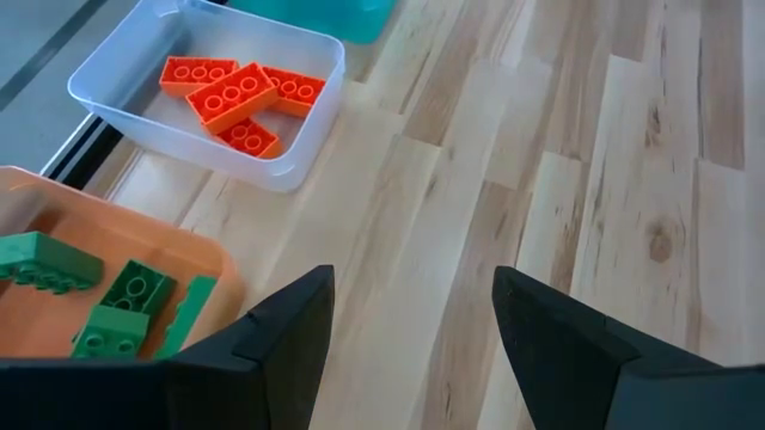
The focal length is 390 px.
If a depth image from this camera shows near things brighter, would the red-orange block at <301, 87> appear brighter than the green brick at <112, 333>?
No
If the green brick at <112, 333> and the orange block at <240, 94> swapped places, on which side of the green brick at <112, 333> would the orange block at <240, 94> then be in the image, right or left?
Left
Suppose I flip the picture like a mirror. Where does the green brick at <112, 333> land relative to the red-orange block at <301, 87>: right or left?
Right
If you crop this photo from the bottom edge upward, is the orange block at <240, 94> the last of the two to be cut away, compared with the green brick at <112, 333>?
Yes
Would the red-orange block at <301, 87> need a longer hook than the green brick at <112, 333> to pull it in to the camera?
Yes
